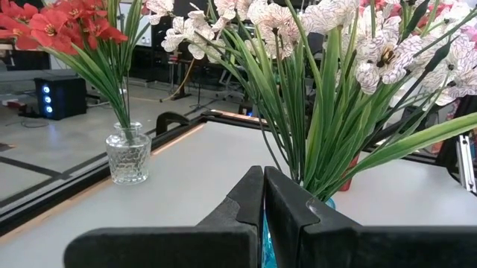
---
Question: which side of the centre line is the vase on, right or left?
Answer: left

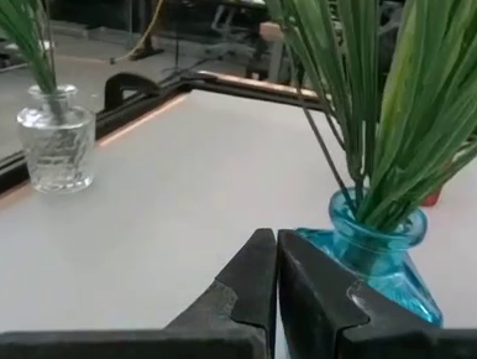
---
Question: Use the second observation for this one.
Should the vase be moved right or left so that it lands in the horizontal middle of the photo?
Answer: right

